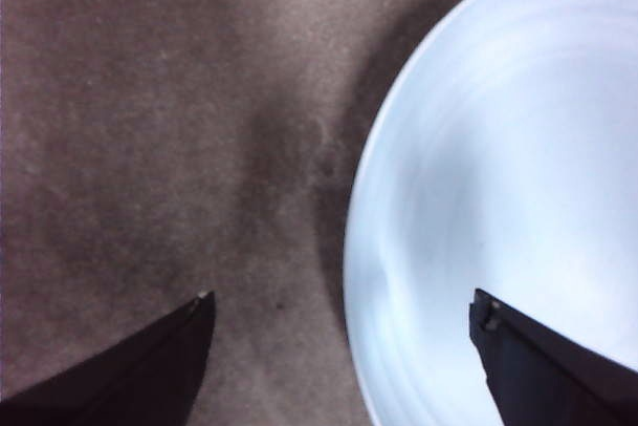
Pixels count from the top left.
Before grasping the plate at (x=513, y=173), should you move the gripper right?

Yes

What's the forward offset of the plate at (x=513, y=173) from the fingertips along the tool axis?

0.042 m

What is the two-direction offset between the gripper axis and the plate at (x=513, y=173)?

Right 0.058 m and up 0.026 m

